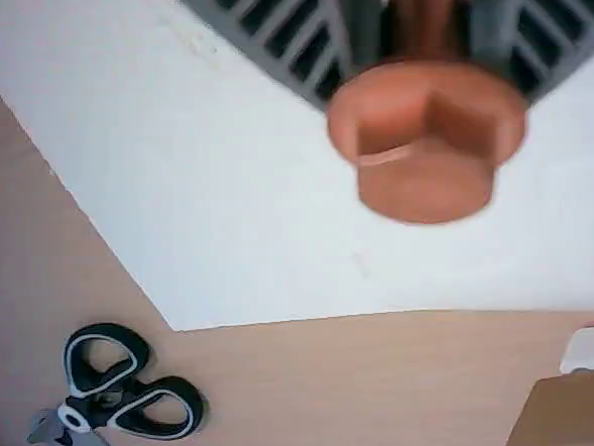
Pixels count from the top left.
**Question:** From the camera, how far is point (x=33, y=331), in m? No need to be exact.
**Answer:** Roughly 0.23 m

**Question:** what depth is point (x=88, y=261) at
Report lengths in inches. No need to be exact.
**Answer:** Roughly 9 in

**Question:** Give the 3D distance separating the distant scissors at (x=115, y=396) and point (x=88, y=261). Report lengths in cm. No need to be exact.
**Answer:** Roughly 7 cm

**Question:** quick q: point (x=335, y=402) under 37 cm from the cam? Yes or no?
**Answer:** Yes

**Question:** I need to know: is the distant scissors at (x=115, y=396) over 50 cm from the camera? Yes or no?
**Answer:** No

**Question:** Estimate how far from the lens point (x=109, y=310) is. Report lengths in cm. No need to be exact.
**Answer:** Roughly 24 cm

